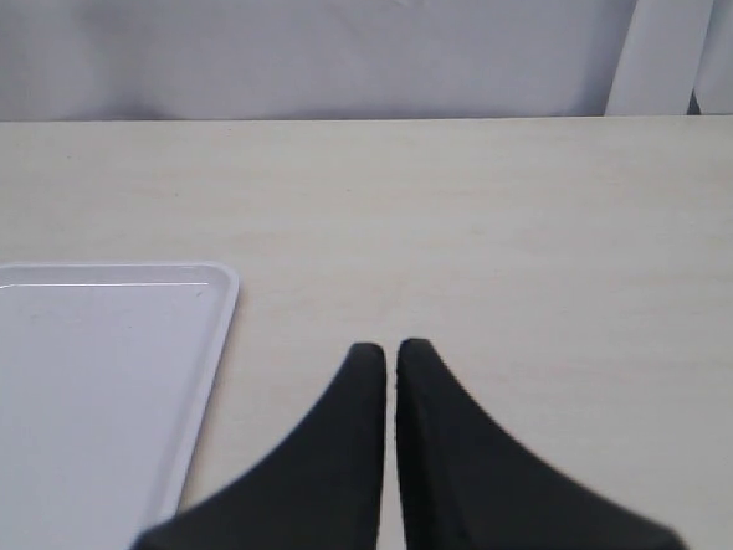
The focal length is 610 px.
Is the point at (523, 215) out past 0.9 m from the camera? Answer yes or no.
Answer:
No.
